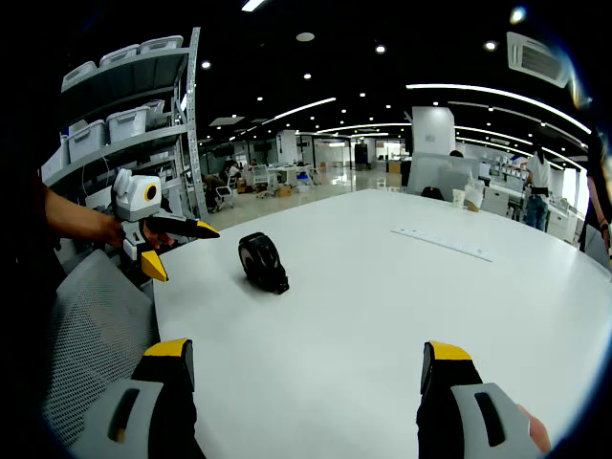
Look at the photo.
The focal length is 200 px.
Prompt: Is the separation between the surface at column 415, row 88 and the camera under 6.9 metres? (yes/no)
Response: Yes

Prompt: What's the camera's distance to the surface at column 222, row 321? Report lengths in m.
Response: 0.26 metres

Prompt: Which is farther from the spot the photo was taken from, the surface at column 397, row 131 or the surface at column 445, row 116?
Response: The surface at column 397, row 131

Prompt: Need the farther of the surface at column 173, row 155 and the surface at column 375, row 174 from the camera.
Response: The surface at column 375, row 174

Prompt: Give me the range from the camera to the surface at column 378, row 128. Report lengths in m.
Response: 4.58 metres

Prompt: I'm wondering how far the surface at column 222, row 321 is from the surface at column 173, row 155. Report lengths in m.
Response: 2.09 metres

